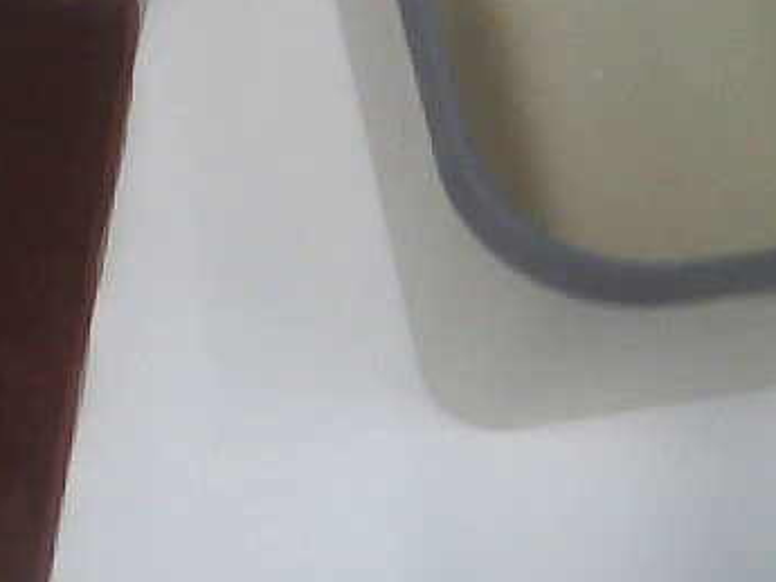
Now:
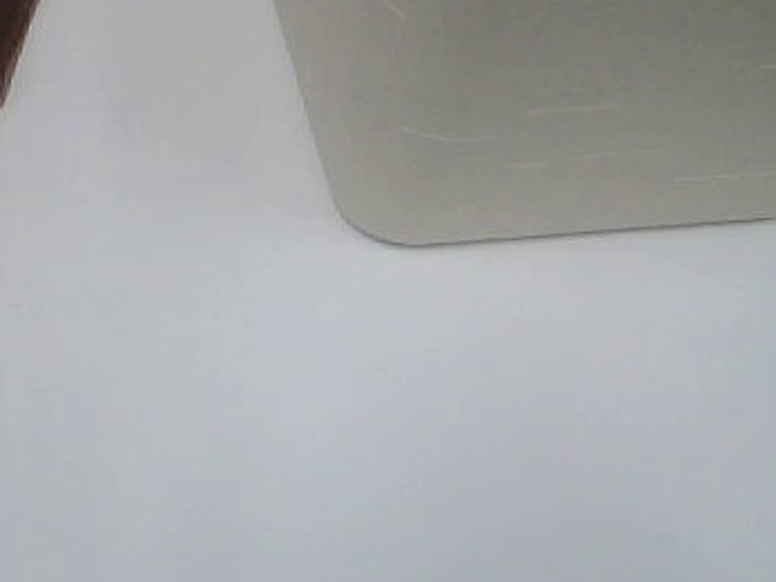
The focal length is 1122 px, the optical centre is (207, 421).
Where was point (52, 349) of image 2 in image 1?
[168, 576]
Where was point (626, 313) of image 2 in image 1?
[729, 497]
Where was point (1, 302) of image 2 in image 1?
[118, 524]
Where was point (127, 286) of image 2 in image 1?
[232, 497]
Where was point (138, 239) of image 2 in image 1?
[240, 439]
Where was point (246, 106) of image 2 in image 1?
[342, 257]
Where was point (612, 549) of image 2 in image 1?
out of view
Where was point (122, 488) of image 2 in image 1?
out of view
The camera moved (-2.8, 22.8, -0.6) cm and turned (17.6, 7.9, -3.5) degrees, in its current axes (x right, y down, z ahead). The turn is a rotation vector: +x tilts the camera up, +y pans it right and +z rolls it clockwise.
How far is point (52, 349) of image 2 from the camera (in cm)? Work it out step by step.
Same point in image 1: (168, 576)
Lens distortion: small
Without the rotation = (168, 576) rotated by (-17.6, -7.9, 3.5) degrees = (-23, 953)
Parallax in y = 953 - 349 = 604 px
Pixels from centre = 953 - 421 = 532 px
Depth = (focal length × move down - pixels from centre × move ahead) / parallax = (1122 × 22.8 - 532 × (-0.6)) / 604 = (25581.6 - (-319.2)) / 604 = 25900.8 / 604 = 42.9 cm
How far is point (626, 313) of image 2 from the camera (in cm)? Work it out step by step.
Same point in image 1: (729, 497)
Lens distortion: small
Without the rotation = (729, 497) rotated by (-17.6, -7.9, 3.5) degrees = (565, 877)
Parallax in y = 877 - 313 = 564 px
Pixels from centre = 877 - 421 = 456 px
Depth = (focal length × move down - pixels from centre × move ahead) / parallax = (1122 × 22.8 - 456 × (-0.6)) / 564 = (25581.6 - (-273.6)) / 564 = 25855.2 / 564 = 45.8 cm
